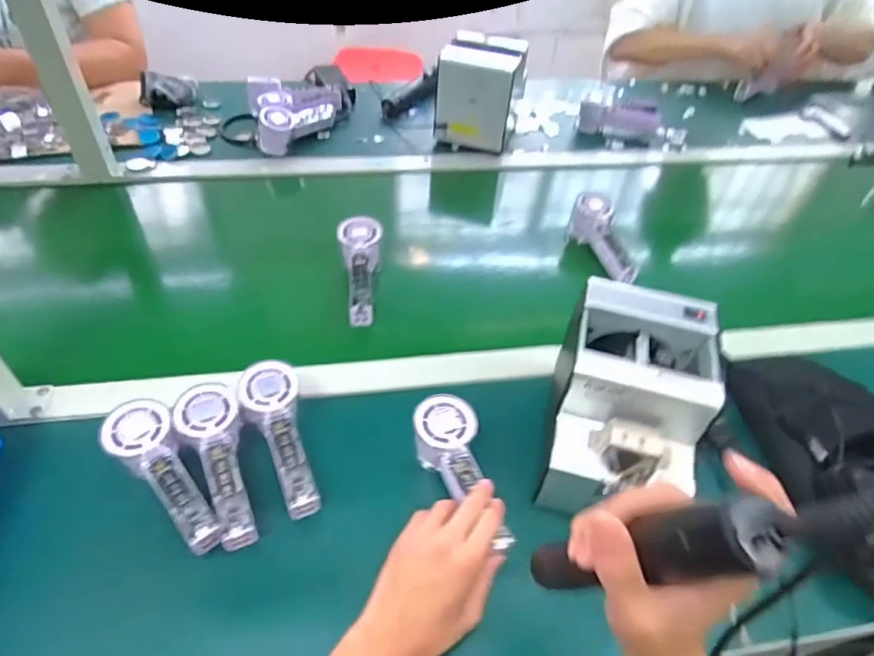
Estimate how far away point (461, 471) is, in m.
0.507
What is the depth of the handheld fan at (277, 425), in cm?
53.4
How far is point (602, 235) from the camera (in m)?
0.770
